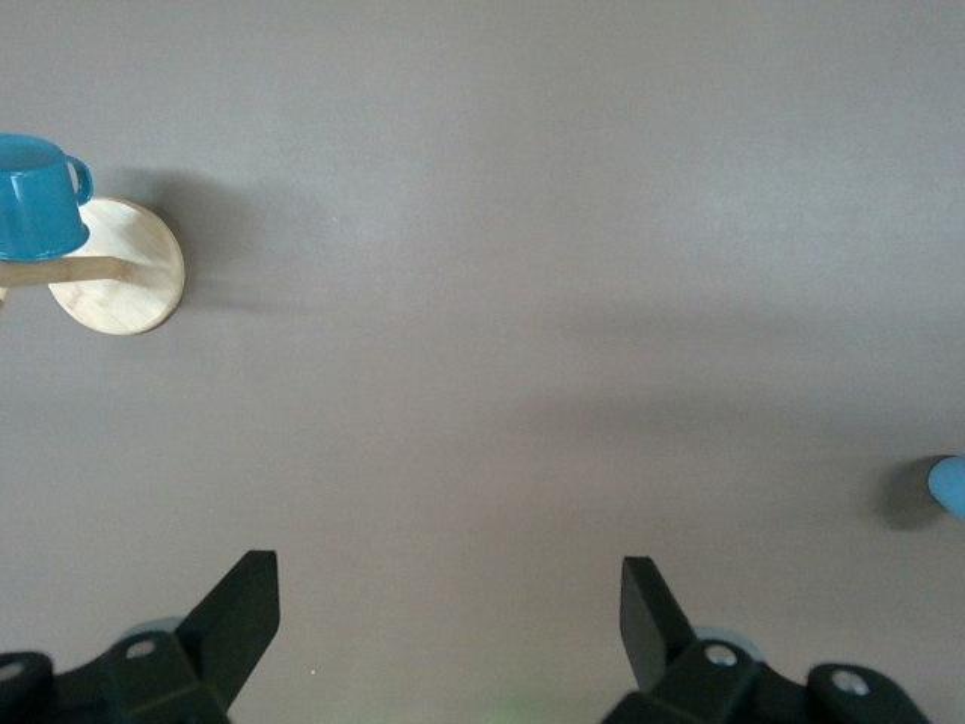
The off-center distance of the blue cup from the gripper centerline is 32 centimetres left.
Counting only the direction the gripper points, the blue cup is ahead of the jaw tips by 27 centimetres.
